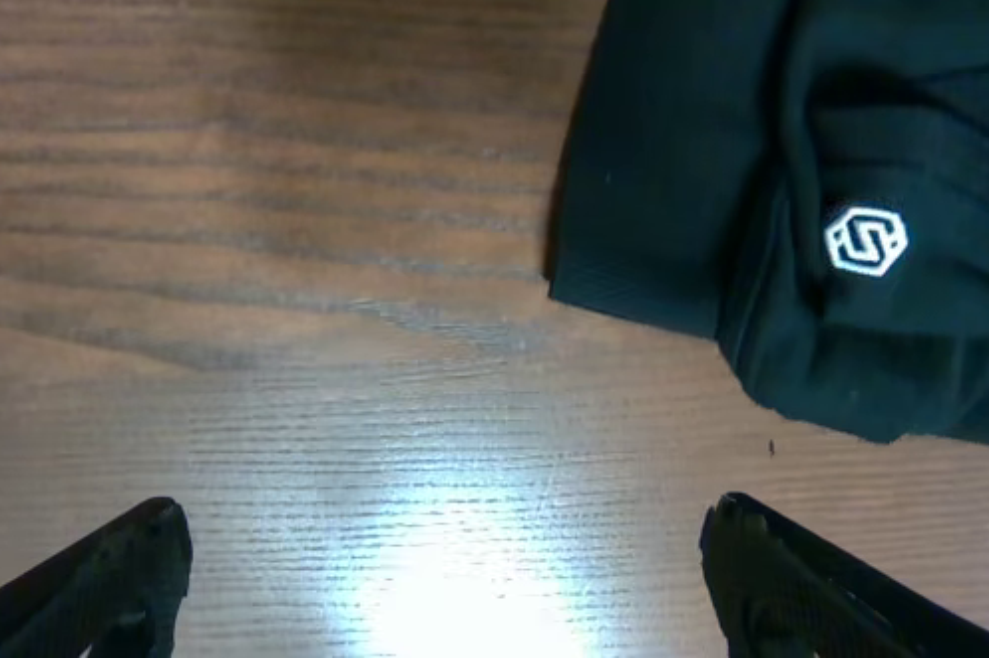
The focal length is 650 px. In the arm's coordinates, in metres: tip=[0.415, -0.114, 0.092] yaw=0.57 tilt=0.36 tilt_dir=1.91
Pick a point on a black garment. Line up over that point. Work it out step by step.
Black garment: at (834, 80)
Going straight down, the gripper lands at: (416, 377)
Error right in the image ≈ 0.113 m
Error up in the image ≈ 0.087 m
Image right, in the arm's axes = (cos(yaw), sin(yaw)) = (cos(0.57), sin(0.57)) = (0.842, 0.540)
Image up, in the arm's axes = (-sin(yaw), cos(yaw)) = (-0.540, 0.842)
Move = error right × image right + error up × image up = 0.113 × (0.842, 0.540) + 0.087 × (-0.540, 0.842) = (0.048, 0.134) m
Goal = tip + move = (0.415, -0.114) + (0.048, 0.134) = (0.463, 0.020) m
Distance to move = √(0.048² + 0.134²) = 0.142 m
Lined up before moving (within 0.02 m)? 0.142 ≥ 0.02, so no
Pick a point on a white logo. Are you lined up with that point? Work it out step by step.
White logo: at (866, 237)
Going straight down, the gripper lands at: (416, 377)
Error right in the image ≈ 0.111 m
Error up in the image ≈ 0.044 m
Image right, in the arm's axes = (cos(yaw), sin(yaw)) = (cos(0.57), sin(0.57)) = (0.842, 0.540)
Image up, in the arm's axes = (-sin(yaw), cos(yaw)) = (-0.540, 0.842)
Move = error right × image right + error up × image up = 0.111 × (0.842, 0.540) + 0.044 × (-0.540, 0.842) = (0.070, 0.097) m
Goal = tip + move = (0.415, -0.114) + (0.070, 0.097) = (0.485, -0.017) m
Distance to move = √(0.070² + 0.097²) = 0.120 m
Lined up (within 0.02 m)? 0.120 ≥ 0.02, so no
